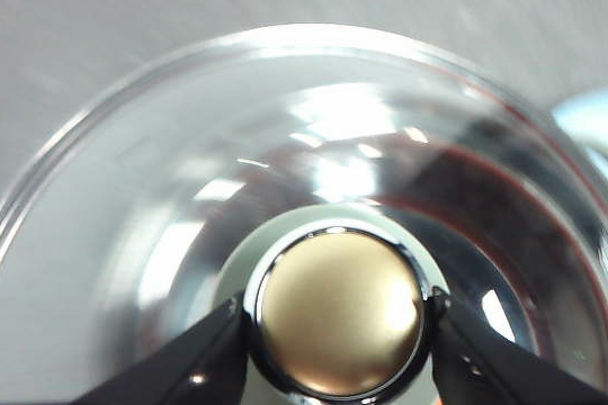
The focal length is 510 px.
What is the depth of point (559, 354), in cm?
17.1
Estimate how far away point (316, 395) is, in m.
0.109
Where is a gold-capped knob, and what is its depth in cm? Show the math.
Pixel: (342, 314)
Edge pixels: (341, 232), (341, 396)
Apparent size = 396 - 232 = 164 px
Physical size ≈ 3.6 cm
Depth = focal length × physical size / apparent size = 510 × 3.6 / 164 = 11.2 cm
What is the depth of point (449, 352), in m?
0.107
